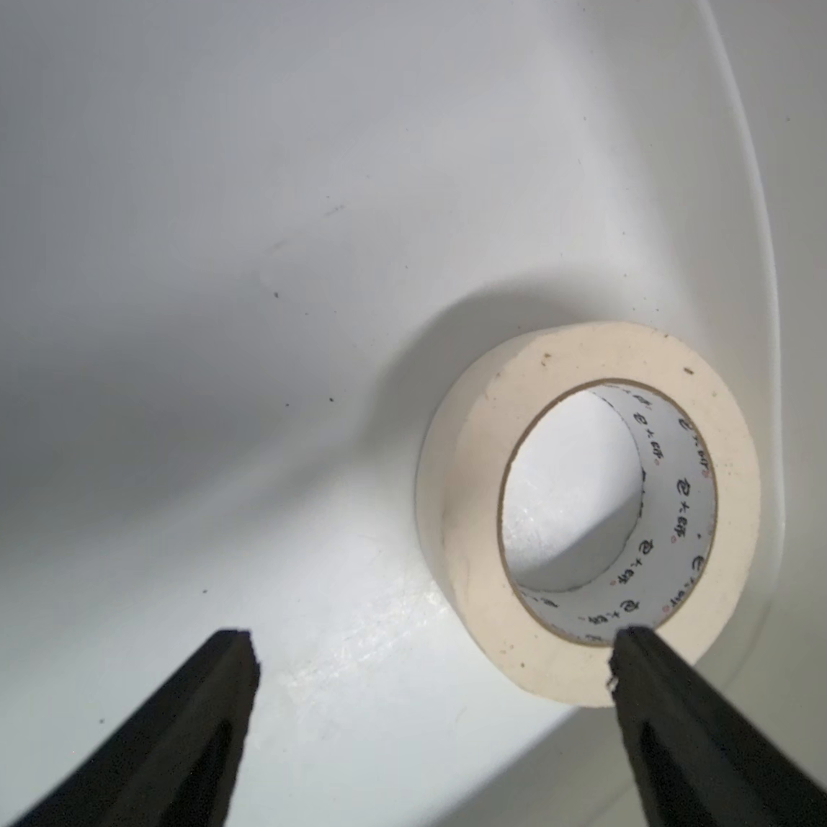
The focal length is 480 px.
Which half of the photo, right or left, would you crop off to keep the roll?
left

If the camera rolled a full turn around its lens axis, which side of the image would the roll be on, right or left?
right

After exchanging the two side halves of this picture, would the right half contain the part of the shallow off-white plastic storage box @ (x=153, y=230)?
yes

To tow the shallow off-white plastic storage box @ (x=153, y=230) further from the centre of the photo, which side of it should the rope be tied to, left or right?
left

